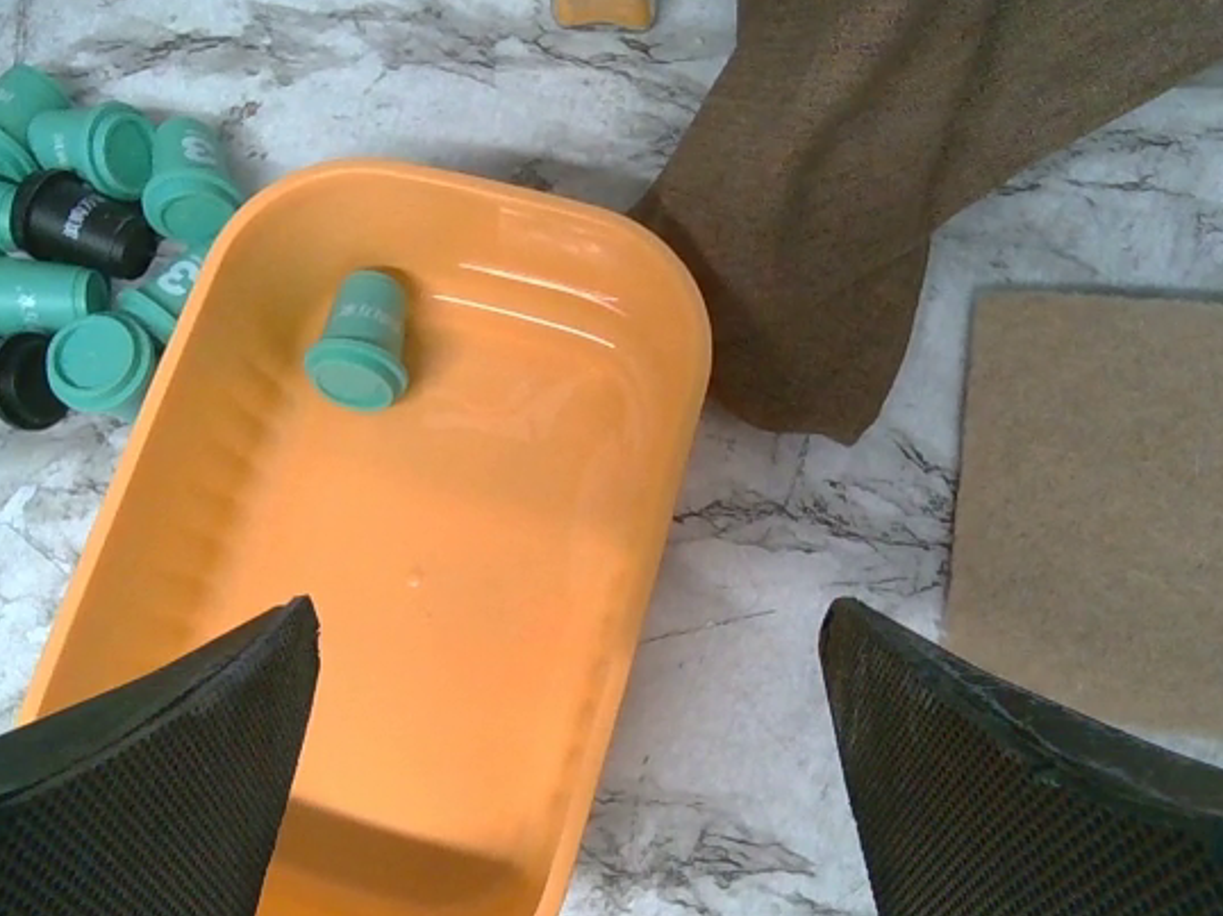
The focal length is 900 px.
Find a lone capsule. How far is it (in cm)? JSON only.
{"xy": [355, 342], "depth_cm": 30.4}
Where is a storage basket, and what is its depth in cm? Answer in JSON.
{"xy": [689, 337], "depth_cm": 26.9}
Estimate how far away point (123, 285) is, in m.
0.352
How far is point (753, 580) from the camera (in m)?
0.316
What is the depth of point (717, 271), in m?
0.285
